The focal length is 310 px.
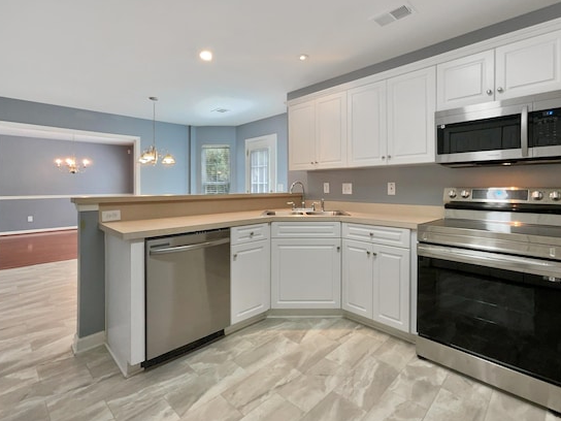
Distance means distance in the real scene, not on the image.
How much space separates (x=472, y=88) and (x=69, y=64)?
387 centimetres

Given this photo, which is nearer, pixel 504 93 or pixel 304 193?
pixel 504 93

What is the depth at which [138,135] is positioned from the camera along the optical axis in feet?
19.8

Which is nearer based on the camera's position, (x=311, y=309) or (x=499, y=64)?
(x=499, y=64)

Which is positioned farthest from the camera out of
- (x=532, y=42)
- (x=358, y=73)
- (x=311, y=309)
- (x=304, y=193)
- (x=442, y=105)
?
(x=304, y=193)

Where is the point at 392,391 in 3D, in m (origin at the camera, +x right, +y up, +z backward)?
(0.65, -1.05, -1.73)

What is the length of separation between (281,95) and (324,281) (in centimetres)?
283

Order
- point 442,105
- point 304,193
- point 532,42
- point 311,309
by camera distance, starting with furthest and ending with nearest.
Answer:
point 304,193 > point 311,309 > point 442,105 > point 532,42

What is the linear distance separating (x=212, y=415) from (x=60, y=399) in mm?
896

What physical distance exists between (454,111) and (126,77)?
3.59 metres

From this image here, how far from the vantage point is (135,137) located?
19.7 ft

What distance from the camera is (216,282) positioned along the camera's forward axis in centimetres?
234

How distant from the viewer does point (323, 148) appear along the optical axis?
127 inches

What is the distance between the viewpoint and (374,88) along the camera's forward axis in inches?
108

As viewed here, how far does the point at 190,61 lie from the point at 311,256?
7.69 feet

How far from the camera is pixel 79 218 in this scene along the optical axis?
2.33 meters

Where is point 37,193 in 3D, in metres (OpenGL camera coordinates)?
(-6.25, 0.42, -8.50)

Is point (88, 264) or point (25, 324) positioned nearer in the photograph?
point (88, 264)

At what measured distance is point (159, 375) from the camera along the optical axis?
6.56 feet

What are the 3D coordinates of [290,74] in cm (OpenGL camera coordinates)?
(12, 153, -357)

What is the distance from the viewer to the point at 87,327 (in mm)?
2374

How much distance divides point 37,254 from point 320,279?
18.3 ft

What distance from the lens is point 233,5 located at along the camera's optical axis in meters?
2.28
